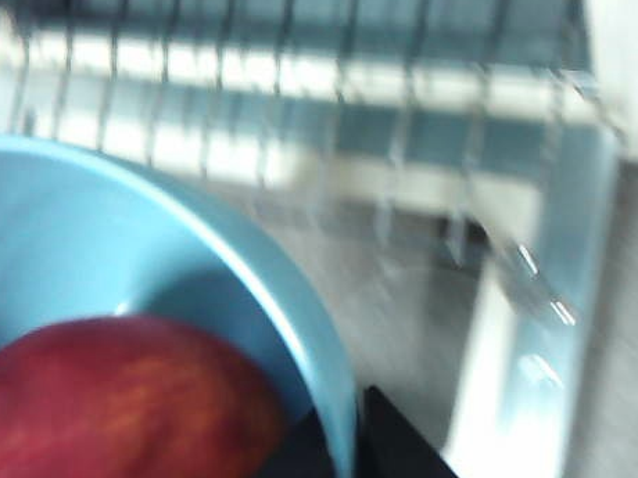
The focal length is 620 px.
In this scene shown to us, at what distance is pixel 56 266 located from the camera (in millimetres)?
145

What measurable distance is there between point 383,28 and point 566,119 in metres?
0.082

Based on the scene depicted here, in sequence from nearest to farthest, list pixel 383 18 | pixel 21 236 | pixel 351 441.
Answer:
pixel 351 441
pixel 21 236
pixel 383 18

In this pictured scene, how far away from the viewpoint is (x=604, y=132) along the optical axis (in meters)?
0.206

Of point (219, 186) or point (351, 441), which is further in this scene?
point (219, 186)

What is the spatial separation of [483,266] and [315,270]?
2.91 inches

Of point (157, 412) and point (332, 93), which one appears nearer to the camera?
point (157, 412)

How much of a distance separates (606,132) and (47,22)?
245 millimetres

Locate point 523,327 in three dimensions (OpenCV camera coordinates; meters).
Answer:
(0.078, 0.034, 0.236)

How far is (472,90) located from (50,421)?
17.7cm

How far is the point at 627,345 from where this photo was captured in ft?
0.722

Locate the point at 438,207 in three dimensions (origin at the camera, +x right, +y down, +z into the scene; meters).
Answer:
(0.049, -0.013, 0.255)

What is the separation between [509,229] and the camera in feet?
0.789

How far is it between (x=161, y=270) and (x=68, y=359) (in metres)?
0.037

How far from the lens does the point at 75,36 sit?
28.7 centimetres

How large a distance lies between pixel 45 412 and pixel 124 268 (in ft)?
0.161

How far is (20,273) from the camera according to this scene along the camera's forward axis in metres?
0.145

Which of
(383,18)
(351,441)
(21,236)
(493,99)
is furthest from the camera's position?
(383,18)

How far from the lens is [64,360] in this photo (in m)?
0.109

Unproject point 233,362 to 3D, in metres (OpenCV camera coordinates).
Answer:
(-0.016, 0.024, 0.121)

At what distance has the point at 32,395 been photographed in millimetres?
103

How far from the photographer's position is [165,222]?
0.133 m

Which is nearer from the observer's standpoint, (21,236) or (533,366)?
(21,236)
